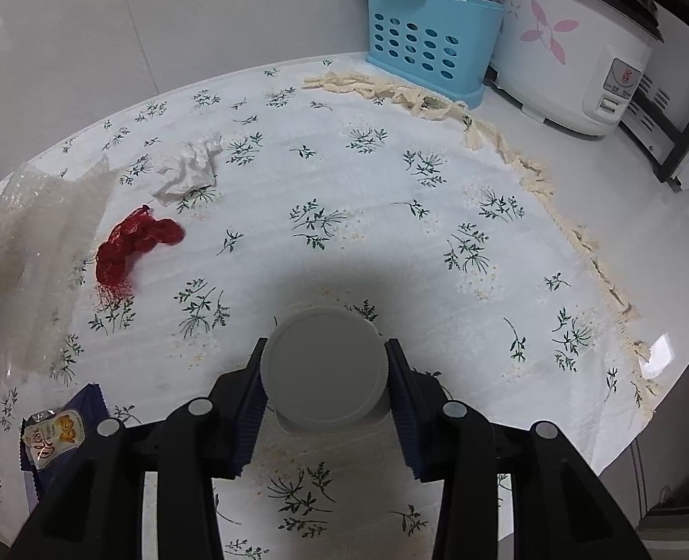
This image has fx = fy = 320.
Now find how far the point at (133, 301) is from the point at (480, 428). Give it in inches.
8.9
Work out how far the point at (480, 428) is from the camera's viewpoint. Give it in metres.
0.067
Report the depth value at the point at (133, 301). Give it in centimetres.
19.4
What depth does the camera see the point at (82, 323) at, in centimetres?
18.4
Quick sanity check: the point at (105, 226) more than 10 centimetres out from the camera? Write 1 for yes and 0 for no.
1
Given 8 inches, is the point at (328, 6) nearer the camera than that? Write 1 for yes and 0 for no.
0
